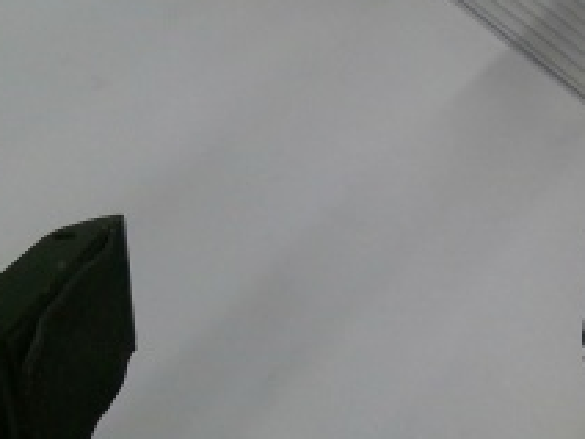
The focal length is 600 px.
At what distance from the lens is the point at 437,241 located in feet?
0.919

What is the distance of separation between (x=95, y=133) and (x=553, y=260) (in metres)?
0.225

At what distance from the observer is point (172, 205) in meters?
0.273

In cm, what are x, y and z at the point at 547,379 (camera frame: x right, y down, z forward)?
(11.4, 7.2, 25.8)

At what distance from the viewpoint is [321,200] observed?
0.283 m

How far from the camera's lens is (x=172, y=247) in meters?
0.266

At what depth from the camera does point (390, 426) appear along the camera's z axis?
0.243 meters

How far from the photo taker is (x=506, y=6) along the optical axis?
343 millimetres

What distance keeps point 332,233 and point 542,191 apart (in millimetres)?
112

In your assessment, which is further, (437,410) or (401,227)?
(401,227)

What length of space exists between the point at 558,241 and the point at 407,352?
9.8cm

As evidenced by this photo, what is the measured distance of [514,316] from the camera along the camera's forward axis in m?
0.269

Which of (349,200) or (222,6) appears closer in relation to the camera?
(349,200)

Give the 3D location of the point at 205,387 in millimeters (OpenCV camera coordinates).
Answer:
(-35, 69, 242)

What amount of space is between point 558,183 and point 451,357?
0.368 ft

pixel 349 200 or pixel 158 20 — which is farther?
pixel 158 20

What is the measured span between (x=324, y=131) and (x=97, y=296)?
22.1cm

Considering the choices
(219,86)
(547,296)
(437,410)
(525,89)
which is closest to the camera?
(437,410)

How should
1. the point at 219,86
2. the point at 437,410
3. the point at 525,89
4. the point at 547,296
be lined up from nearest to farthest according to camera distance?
the point at 437,410
the point at 547,296
the point at 219,86
the point at 525,89

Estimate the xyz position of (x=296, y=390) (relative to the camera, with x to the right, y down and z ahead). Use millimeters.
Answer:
(2, 71, 245)

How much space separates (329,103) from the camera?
0.305m

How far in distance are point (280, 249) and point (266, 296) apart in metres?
0.023

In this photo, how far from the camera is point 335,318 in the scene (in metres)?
0.260
